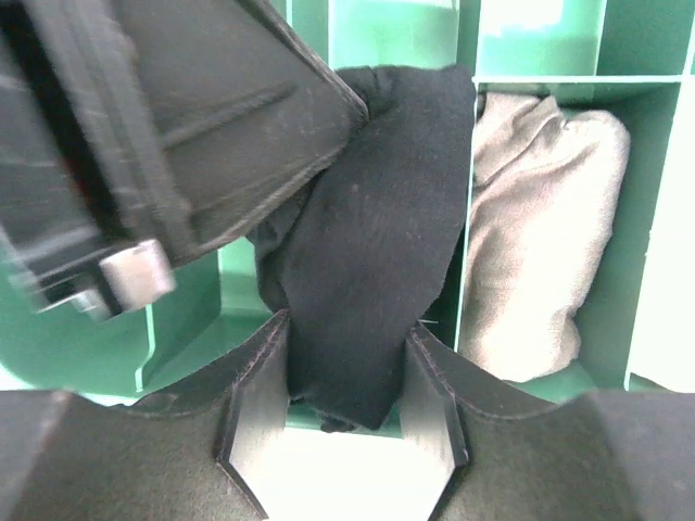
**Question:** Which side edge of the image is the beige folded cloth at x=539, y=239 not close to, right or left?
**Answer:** left

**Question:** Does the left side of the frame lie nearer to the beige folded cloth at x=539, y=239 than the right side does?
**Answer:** no

